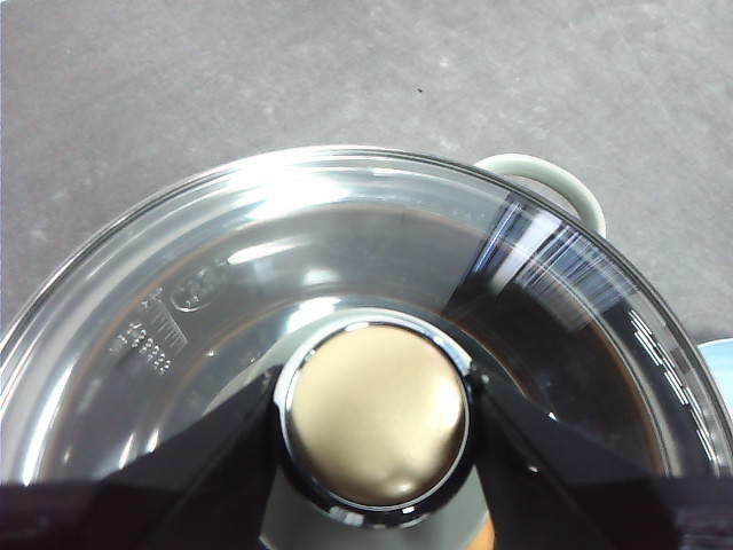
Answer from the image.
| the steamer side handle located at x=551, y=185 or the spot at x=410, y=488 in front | The spot at x=410, y=488 |
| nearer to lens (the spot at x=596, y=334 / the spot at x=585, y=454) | The spot at x=585, y=454 |
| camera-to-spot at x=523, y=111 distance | 428 mm |
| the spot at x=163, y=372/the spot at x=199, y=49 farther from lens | The spot at x=199, y=49 |
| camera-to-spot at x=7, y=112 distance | 391 mm |
